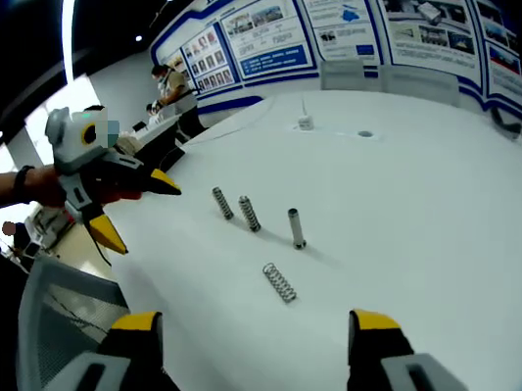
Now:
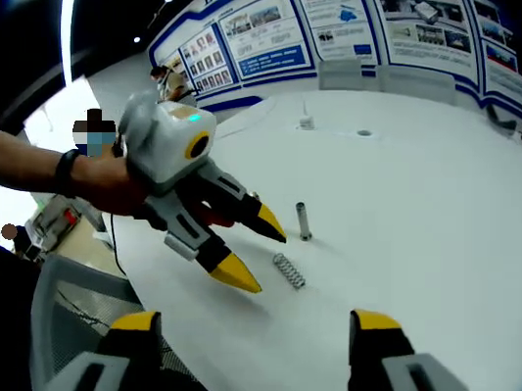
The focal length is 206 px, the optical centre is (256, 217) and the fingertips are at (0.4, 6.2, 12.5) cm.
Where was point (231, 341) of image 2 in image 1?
[224, 352]
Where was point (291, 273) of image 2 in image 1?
[281, 286]
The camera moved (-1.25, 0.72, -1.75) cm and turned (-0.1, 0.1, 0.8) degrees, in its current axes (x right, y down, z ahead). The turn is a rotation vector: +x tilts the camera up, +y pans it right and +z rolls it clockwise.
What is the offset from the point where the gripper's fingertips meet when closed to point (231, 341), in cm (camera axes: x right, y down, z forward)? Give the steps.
In image 1: (224, 352)
Lens distortion: too large to triangulate
Depth by eye ≈ 19.8 cm
Right of the camera ≈ -2.8 cm
Down from the camera ≈ 13.8 cm
From the fingertips = (right, down, depth) - fingertips = (-2.8, 13.8, 19.8) - (0.4, 6.2, 12.5) = (-3.2, 7.6, 7.3) cm
Between the fingers? no
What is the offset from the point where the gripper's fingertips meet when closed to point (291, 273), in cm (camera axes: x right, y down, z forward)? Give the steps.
In image 1: (281, 286)
Lens distortion: small
With the camera's turn undone = (281, 286) rotated by (0.1, -0.1, -0.8) degrees = (282, 285)
Disparity in y = 285 - 273 = 12 px
Pixels from centre = 285 - 217 = 68 px
Depth = (focal length × move down - pixels from centre × move ahead) / disparity = (206 × 0.72 - 68 × (-1.75)) / 12 = (148.32 - (-119)) / 12 = 267.32 / 12 = 22.3 cm
Right of the camera ≈ 3.9 cm
Down from the camera ≈ 6.3 cm
From the fingertips = (right, down, depth) - fingertips = (3.9, 6.3, 22.3) - (0.4, 6.2, 12.5) = (3.5, 0.1, 9.8) cm
Between the fingers? no
